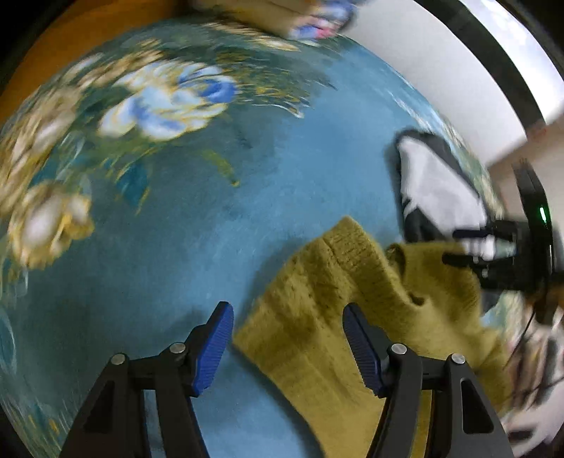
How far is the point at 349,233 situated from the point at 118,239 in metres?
0.179

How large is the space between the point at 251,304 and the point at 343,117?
0.322 metres

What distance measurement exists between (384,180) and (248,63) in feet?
1.030

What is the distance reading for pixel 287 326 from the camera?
14.1cm

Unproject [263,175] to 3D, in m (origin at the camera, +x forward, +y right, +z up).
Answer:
(0.202, -0.021, 0.071)

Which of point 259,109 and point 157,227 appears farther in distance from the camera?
point 259,109

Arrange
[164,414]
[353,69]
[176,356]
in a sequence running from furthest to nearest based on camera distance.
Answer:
1. [353,69]
2. [176,356]
3. [164,414]

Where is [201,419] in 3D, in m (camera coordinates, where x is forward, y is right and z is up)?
(0.109, -0.059, -0.122)

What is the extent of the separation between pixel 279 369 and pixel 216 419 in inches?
2.46

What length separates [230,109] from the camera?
0.723 feet

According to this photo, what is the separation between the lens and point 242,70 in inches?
10.39

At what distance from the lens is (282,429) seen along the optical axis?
0.125 meters

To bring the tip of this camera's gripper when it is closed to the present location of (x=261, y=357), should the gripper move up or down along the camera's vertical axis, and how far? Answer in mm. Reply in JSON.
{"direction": "down", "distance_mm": 42}

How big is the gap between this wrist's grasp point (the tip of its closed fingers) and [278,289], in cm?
1.7

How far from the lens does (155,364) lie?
6.1 centimetres

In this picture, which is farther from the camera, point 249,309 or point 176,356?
point 249,309

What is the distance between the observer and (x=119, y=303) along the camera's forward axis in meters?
0.118

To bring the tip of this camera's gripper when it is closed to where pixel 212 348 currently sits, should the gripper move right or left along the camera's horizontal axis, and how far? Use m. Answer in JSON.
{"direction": "left", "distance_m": 0.032}

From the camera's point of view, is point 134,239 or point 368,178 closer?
point 134,239

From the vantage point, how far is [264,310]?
5.68 inches

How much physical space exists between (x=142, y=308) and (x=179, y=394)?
101 mm

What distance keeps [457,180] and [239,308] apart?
35.5 centimetres

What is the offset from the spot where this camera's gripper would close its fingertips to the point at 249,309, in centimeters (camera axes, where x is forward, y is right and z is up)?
(2.4, -2.6, -1.1)

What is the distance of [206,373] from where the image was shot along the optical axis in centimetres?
7.2

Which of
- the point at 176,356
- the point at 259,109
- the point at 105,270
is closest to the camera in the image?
the point at 176,356

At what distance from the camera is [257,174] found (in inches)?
7.86

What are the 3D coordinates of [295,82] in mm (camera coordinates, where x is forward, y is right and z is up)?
(299, 19, 289)
